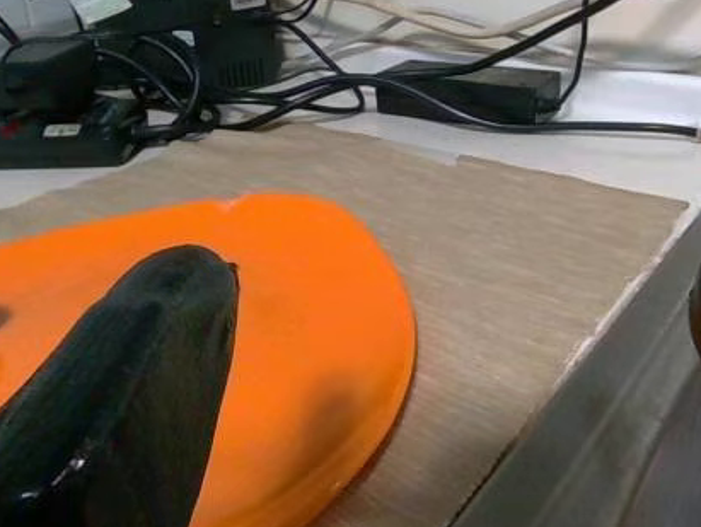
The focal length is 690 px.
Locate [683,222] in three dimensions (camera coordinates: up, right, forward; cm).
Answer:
(2.0, 16.7, 32.7)

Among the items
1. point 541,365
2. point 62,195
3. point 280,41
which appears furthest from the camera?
point 280,41

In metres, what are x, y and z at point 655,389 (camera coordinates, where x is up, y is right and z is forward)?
(-0.043, 0.103, 0.223)

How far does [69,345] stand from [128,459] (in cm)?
1.4

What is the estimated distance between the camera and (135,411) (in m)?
0.068

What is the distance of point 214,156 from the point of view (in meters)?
0.467

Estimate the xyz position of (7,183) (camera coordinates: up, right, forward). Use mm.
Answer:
(53, -221, 460)

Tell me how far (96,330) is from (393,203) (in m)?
0.304

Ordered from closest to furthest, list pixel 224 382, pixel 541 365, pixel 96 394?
1. pixel 96 394
2. pixel 224 382
3. pixel 541 365

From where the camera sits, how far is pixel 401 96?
510 mm

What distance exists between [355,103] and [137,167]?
0.180 metres

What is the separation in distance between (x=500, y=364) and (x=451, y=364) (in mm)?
18

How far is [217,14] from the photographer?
0.579 metres

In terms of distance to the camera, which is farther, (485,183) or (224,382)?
(485,183)

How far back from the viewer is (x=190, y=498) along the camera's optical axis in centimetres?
8.5

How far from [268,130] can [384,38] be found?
151 millimetres

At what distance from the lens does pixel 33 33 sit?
695 millimetres

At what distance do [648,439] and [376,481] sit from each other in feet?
0.279

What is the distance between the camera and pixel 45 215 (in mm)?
402

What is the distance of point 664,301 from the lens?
0.265 metres

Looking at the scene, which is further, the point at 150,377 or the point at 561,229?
the point at 561,229

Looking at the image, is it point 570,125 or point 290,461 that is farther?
point 570,125

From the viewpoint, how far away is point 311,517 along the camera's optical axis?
188 mm
